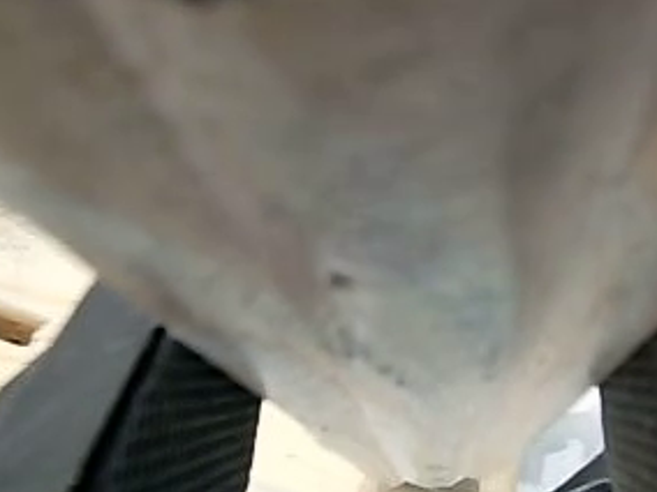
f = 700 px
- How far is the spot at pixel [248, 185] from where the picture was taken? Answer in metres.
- About 0.051 m.
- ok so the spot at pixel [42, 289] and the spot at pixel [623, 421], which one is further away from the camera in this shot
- The spot at pixel [42, 289].
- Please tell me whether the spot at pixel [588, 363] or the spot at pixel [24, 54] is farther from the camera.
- The spot at pixel [588, 363].
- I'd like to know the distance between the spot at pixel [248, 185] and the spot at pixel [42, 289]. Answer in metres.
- About 0.243 m.
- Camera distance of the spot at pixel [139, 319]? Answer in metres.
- About 0.071 m.
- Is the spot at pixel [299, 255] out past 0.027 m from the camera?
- Yes.
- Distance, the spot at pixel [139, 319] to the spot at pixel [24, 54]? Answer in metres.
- About 0.034 m.
